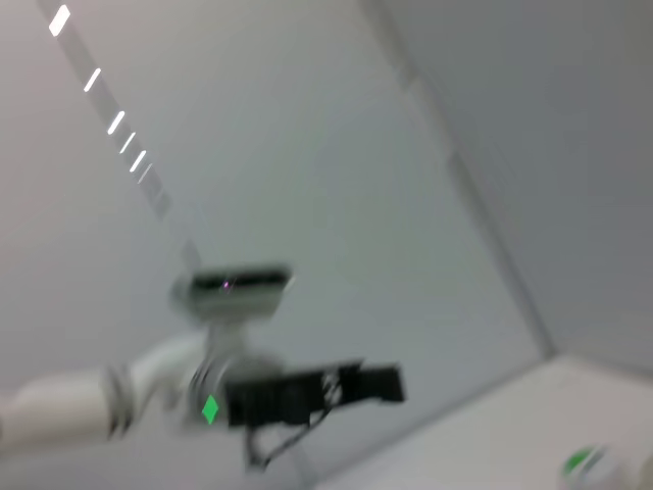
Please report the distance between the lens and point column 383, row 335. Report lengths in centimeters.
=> Roughly 96.4cm
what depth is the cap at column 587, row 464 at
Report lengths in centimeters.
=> Roughly 66.0cm
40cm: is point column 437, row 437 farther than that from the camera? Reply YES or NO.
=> YES
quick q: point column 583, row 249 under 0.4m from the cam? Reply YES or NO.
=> NO
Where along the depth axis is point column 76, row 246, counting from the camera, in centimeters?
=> Roughly 86.6cm
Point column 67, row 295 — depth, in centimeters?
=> Roughly 86.3cm
